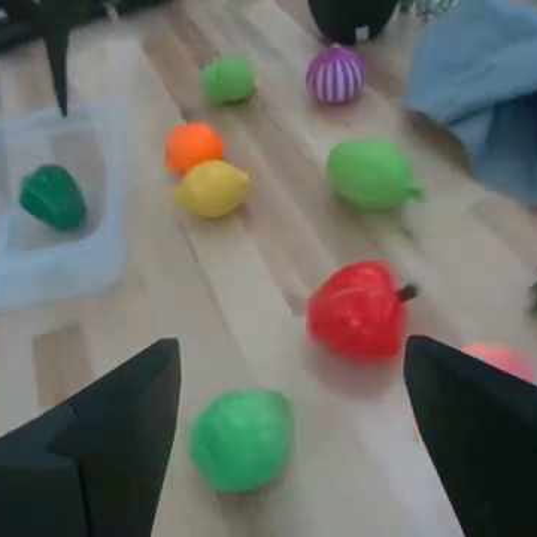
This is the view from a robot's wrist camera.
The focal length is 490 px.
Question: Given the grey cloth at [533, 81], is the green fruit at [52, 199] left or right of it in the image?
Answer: left

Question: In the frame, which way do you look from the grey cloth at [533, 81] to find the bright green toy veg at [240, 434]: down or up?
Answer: down

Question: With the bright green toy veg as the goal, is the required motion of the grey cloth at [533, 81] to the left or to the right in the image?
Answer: left

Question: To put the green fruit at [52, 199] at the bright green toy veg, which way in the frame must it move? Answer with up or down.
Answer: down

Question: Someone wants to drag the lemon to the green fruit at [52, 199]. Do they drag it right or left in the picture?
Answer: left

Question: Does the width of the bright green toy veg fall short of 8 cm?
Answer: Yep

